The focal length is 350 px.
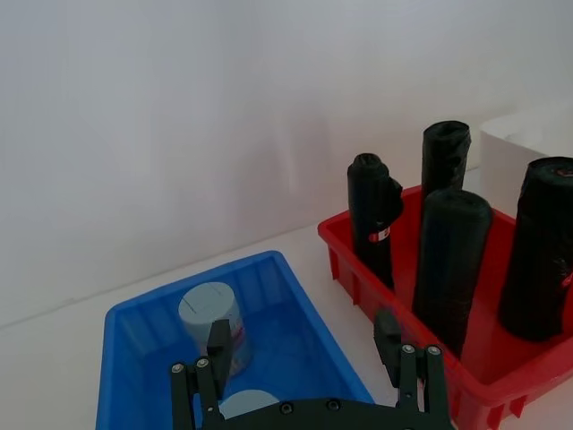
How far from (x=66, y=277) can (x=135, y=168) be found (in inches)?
6.11

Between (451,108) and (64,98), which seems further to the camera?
(451,108)

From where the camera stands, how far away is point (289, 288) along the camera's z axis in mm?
327

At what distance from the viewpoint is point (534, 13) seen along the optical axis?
19.41 inches

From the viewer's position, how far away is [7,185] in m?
0.349

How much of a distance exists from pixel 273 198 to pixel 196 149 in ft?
0.396

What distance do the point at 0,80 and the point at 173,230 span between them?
0.723 ft

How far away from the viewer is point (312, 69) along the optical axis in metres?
0.416

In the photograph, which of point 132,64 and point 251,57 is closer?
point 132,64

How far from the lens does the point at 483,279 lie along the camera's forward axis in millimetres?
385

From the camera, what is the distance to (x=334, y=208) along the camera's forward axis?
1.692ft

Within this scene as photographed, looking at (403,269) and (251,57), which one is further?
(403,269)

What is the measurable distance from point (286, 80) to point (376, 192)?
189mm

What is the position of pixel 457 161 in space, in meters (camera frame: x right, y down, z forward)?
(0.159, -0.046, 0.331)

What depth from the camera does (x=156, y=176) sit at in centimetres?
40.0

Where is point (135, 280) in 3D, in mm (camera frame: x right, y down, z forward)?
(-193, 90, 445)

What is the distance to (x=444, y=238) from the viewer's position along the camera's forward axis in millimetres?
232
